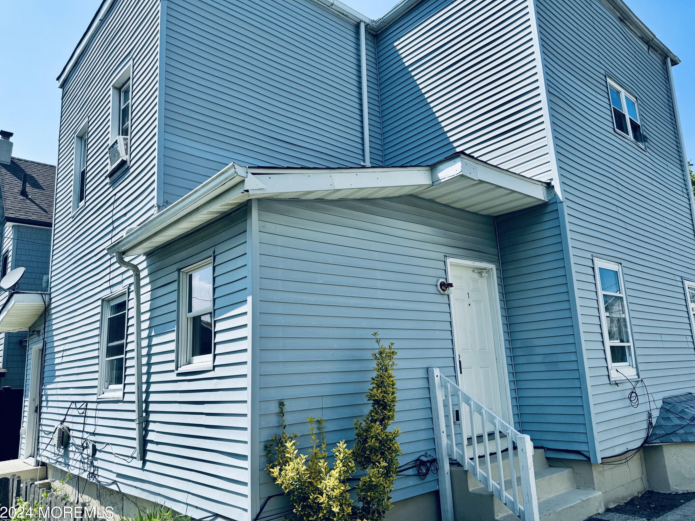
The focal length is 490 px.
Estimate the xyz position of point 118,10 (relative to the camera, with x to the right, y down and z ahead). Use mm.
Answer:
(-3954, -4326, 8596)

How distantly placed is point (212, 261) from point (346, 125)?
4.87 meters

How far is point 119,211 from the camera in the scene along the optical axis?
751 centimetres

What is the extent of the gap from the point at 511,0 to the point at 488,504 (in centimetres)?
693

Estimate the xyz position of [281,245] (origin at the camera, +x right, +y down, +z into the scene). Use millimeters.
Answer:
(-630, -142, 4729)

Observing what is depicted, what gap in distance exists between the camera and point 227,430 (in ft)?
14.7

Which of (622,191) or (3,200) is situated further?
(3,200)

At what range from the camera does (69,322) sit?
8.86 meters

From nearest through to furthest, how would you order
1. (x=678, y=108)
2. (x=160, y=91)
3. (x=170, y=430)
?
1. (x=170, y=430)
2. (x=160, y=91)
3. (x=678, y=108)

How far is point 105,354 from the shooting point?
745 centimetres

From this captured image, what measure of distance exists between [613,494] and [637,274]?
3531 millimetres

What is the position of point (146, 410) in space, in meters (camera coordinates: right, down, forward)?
(-2.45, 1.83, 6.02)

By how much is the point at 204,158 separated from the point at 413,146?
3.73 meters

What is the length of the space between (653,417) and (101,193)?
9446 mm

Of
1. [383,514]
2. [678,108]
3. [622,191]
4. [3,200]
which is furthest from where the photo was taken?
[3,200]

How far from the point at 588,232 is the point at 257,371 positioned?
5.15 metres

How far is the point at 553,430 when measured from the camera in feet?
20.7

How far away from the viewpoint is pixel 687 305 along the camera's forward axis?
9.24 metres

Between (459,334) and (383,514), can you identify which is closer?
(383,514)

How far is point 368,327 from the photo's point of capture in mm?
5227

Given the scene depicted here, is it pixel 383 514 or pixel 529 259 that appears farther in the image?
pixel 529 259

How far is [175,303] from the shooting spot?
566 cm

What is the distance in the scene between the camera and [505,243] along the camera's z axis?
281 inches
